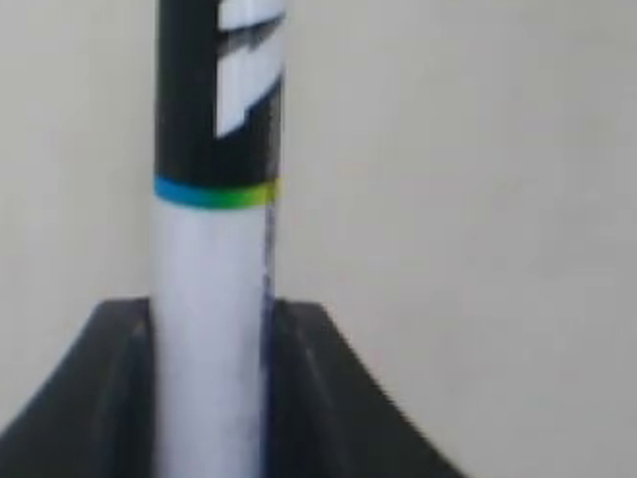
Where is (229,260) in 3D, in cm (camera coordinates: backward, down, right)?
(-10.3, 0.2, -1.0)

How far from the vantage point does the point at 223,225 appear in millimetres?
102

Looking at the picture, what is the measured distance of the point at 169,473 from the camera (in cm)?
11.2

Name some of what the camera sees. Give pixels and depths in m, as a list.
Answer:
- marker (219, 182): 0.100 m

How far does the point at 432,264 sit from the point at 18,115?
0.098 metres

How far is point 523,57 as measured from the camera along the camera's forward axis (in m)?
0.144

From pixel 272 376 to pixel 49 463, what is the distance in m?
0.033

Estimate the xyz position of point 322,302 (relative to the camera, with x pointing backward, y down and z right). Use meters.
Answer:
(-0.178, 0.011, 0.001)

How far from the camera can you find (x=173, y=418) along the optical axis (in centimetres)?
11.0

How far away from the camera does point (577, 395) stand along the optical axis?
159mm

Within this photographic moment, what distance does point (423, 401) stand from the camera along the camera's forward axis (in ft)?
0.571

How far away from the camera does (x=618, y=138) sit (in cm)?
14.2

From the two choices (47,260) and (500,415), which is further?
(47,260)

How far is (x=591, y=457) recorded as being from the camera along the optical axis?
0.161 metres

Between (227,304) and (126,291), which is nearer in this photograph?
(227,304)

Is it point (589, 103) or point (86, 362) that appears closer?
point (86, 362)

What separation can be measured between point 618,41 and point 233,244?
0.068 meters

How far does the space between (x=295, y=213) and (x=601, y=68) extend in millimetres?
59
